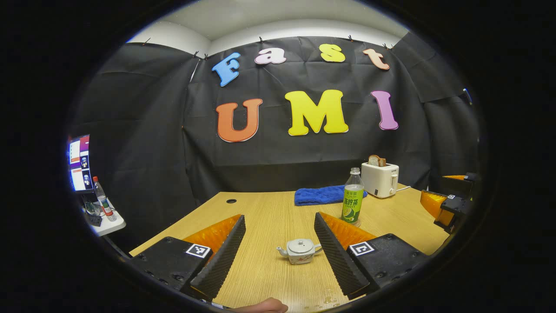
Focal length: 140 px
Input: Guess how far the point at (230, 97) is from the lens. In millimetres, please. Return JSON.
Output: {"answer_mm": 777}
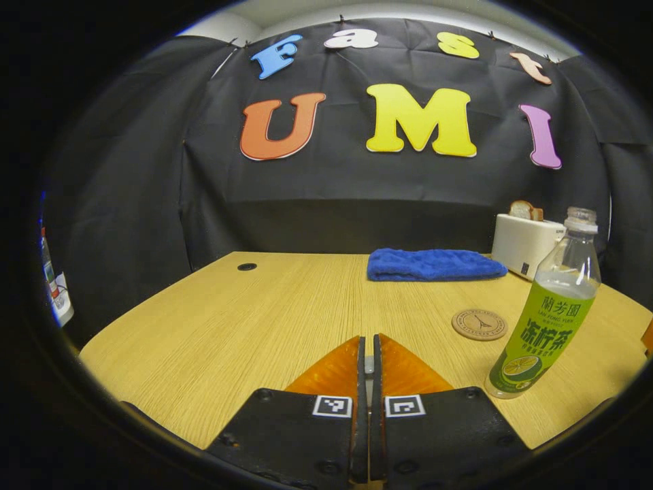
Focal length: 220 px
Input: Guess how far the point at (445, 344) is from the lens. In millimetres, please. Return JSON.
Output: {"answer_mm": 216}
